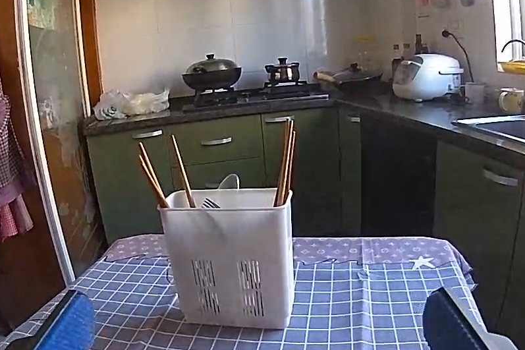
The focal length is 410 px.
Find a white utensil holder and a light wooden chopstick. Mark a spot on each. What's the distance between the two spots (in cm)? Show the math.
White utensil holder: at (233, 253), depth ≈ 43.4 cm
Light wooden chopstick: at (153, 178), depth ≈ 42.7 cm
Difference across the image ≈ 11.8 cm
Depth difference = 43.4 - 42.7 = 0.7 cm
Distance = sqrt(difference across the image^2 + depth difference^2) = sqrt(11.8^2 + 0.7^2) = 11.8 cm
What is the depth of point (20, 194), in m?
1.351
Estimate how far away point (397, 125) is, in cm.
141.6
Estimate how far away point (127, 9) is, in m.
2.203
